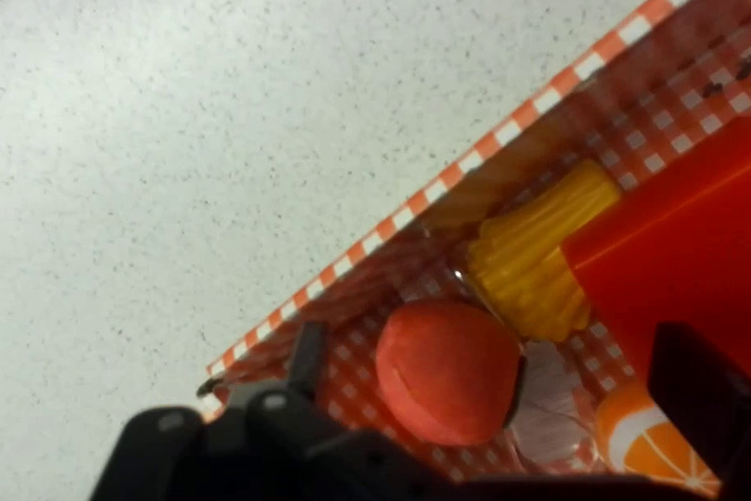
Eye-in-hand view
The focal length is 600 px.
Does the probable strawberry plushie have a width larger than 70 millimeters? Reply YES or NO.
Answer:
NO
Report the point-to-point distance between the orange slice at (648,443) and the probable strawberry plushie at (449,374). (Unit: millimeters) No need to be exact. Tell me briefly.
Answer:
About 75 millimeters, straight-line.
